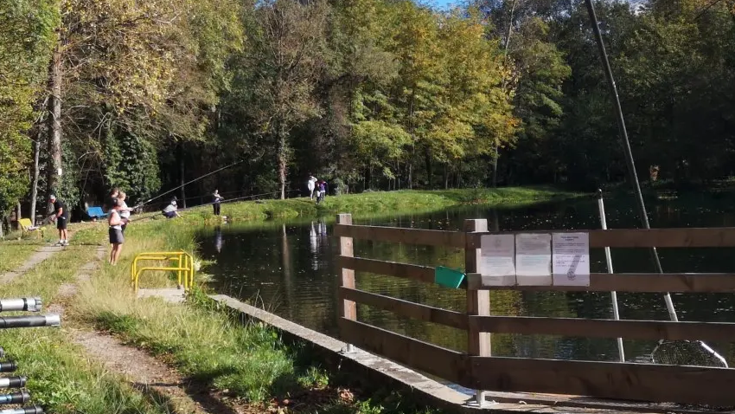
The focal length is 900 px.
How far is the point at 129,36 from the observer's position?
3129cm

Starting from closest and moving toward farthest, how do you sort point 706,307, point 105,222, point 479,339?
point 479,339 < point 706,307 < point 105,222

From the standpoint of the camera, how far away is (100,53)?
104ft

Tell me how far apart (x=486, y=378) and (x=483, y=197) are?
57.9 metres

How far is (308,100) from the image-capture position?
53868mm

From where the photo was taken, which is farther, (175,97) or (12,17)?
(175,97)

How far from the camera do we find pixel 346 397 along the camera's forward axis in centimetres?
790

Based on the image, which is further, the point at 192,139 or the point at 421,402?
the point at 192,139

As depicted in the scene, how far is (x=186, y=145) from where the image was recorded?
56.0m

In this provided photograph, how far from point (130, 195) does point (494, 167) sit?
32721 mm

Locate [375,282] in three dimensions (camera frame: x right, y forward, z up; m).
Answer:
(0.18, 20.29, -1.70)

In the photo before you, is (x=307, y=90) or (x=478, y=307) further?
(x=307, y=90)

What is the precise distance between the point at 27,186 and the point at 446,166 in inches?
1669

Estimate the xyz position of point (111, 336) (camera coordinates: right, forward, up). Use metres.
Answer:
(-3.13, 10.86, -1.58)

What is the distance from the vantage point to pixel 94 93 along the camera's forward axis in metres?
32.6

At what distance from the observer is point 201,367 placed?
878 centimetres

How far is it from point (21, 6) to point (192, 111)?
20458 mm

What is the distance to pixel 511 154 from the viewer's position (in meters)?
75.5

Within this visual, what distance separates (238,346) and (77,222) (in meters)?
35.2

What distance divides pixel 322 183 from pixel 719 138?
23.3 m

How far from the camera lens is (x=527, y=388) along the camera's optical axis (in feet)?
21.2

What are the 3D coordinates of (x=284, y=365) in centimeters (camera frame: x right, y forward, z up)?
(-80, 874, -154)

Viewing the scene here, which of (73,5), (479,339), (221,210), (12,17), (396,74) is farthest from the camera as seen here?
(396,74)
